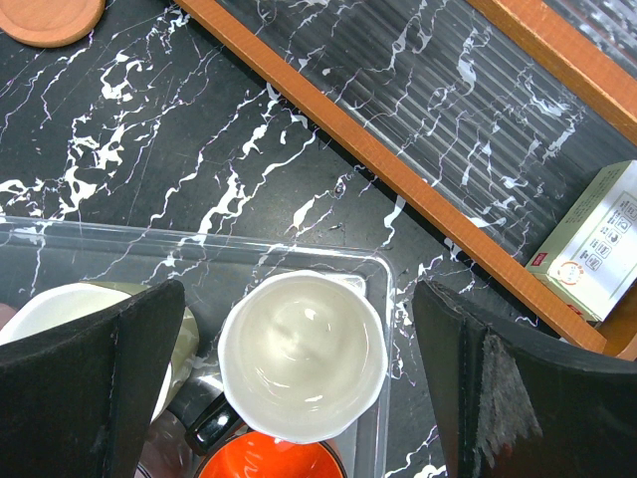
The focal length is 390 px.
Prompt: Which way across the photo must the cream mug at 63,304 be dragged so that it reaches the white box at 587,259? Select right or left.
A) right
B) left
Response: A) right

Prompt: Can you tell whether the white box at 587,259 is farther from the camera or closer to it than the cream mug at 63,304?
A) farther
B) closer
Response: A) farther

